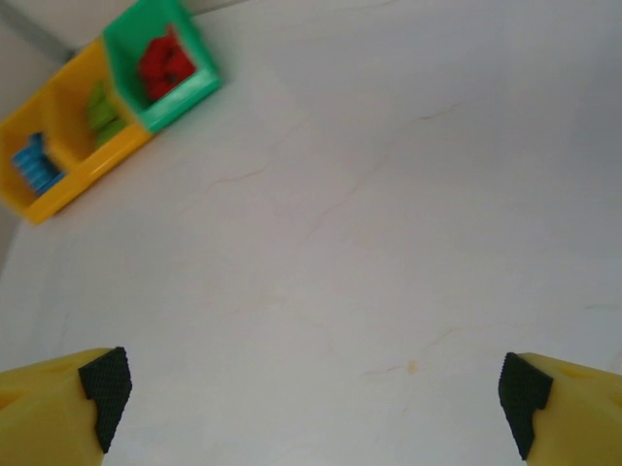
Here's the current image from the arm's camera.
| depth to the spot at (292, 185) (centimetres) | 43.0 |
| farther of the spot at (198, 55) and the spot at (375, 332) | spot at (198, 55) |
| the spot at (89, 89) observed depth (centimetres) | 60.1 |
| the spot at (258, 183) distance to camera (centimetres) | 45.1 |
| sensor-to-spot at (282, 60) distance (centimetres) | 49.3 |
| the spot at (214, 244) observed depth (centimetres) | 45.2 |
